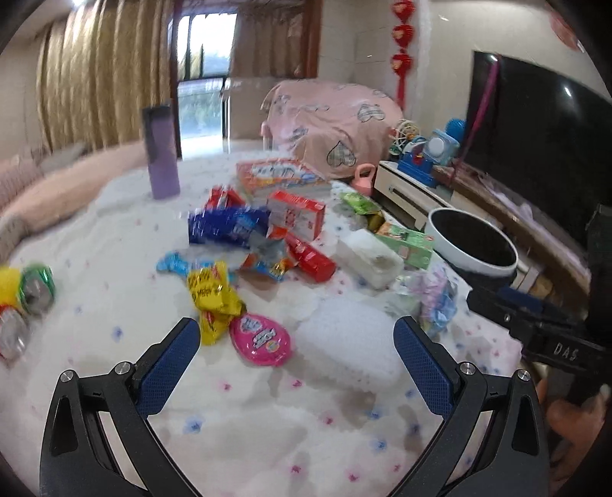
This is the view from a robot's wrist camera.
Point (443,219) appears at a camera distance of 41.2 cm.
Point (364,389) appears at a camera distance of 16.5 cm.
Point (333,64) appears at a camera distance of 182.8 cm.
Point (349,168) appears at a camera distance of 151.2 cm.
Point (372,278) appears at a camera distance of 26.2 cm.
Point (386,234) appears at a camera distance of 31.3 cm.
